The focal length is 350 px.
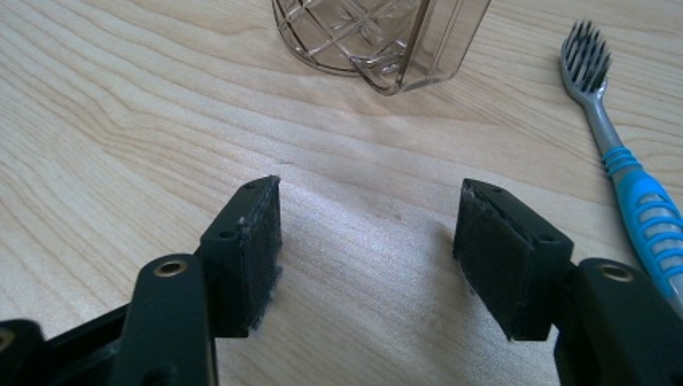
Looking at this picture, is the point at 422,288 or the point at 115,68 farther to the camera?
the point at 115,68

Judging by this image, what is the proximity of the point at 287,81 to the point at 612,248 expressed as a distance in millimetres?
128

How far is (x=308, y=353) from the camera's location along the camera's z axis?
3.61 inches

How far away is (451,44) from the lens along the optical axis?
106 mm

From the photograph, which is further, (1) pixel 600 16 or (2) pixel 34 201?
(1) pixel 600 16

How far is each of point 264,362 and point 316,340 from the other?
0.014 meters

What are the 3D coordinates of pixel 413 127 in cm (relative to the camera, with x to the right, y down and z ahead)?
(2.7, -2.5, 13.0)

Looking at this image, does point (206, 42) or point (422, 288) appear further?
point (206, 42)

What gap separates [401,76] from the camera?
0.111m

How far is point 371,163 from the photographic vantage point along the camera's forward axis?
12.2 cm

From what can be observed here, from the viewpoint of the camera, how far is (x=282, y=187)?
0.384 ft

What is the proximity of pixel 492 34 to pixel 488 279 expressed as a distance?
0.416ft

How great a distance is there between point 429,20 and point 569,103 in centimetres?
7.9

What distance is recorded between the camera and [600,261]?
0.065 m

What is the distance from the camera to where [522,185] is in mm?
118

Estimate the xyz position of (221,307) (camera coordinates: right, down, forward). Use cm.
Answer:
(-2.4, 2.3, 7.0)

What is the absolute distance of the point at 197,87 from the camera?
140 millimetres
